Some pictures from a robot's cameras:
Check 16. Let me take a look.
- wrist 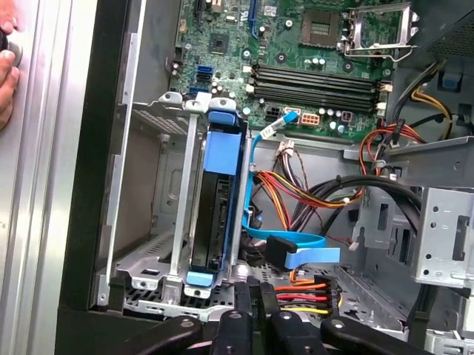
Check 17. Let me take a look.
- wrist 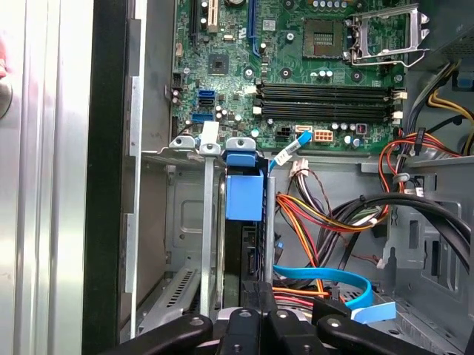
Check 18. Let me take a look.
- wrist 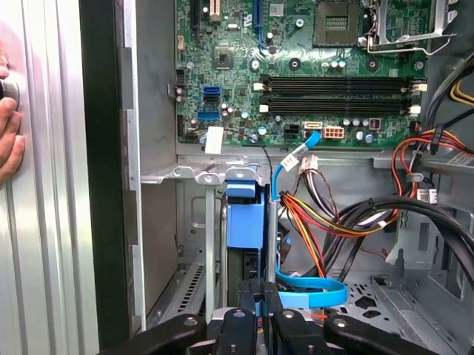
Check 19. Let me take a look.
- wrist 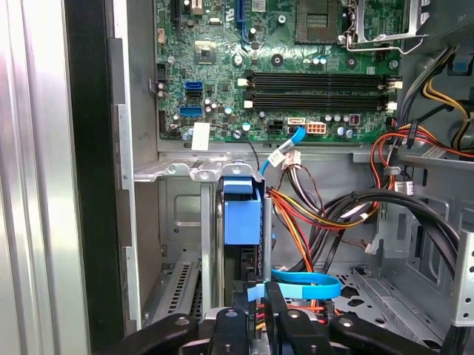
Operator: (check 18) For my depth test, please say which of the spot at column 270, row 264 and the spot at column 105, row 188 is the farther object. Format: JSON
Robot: {"answer": "spot at column 270, row 264"}
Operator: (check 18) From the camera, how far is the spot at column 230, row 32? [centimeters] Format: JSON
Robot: {"answer_cm": 28.9}
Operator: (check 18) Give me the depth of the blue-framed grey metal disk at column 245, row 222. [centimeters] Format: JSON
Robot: {"answer_cm": 17.2}
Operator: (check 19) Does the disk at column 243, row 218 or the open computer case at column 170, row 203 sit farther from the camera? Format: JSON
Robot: {"answer": "open computer case"}
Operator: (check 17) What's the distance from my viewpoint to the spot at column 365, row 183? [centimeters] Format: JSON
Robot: {"answer_cm": 31.9}
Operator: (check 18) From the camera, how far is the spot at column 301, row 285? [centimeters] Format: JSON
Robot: {"answer_cm": 22.3}
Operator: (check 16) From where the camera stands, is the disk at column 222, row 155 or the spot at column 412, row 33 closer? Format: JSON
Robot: {"answer": "disk at column 222, row 155"}
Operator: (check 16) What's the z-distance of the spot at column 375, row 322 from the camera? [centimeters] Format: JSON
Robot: {"answer_cm": 21.1}
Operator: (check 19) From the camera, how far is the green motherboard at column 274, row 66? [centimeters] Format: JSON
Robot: {"answer_cm": 29.1}
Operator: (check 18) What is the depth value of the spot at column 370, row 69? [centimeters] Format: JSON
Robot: {"answer_cm": 28.3}
